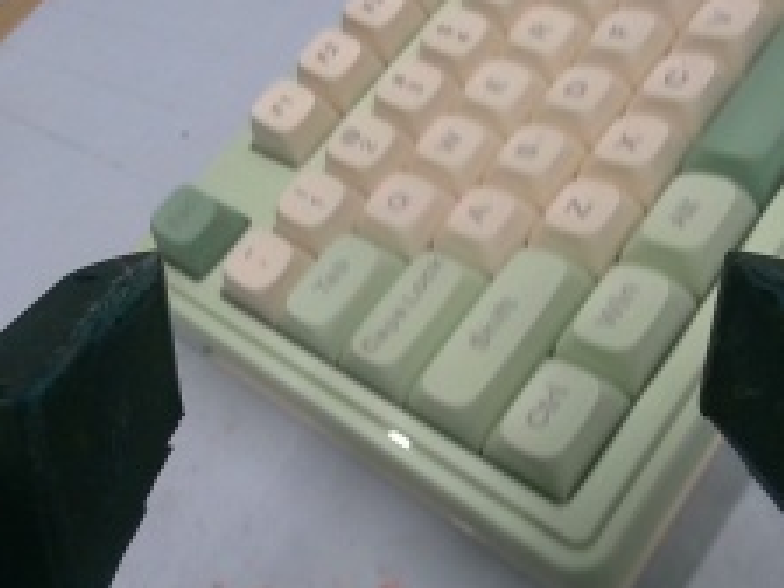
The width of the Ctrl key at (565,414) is 1.7 centimeters.
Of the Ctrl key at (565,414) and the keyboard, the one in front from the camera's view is the Ctrl key.
